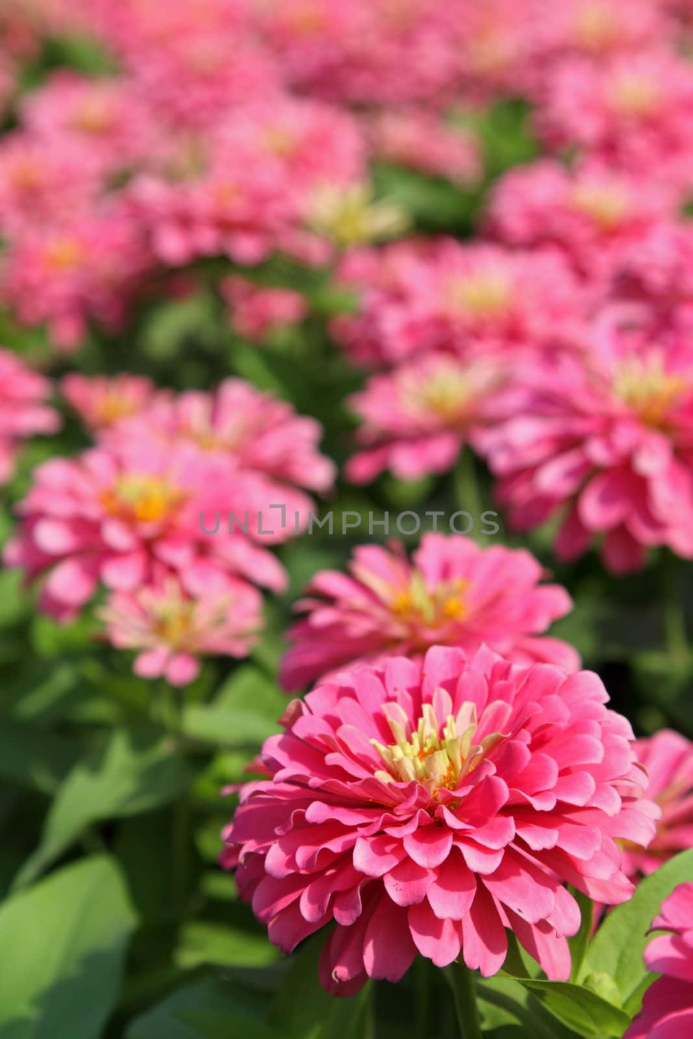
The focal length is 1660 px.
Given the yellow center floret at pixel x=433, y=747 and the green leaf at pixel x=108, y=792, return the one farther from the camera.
The green leaf.
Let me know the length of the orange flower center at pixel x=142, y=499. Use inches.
Approx. 0.9 inches.
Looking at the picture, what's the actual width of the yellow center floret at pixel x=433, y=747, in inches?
Approx. 0.9 inches.
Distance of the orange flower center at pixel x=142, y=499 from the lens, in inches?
Approx. 17.8 inches.
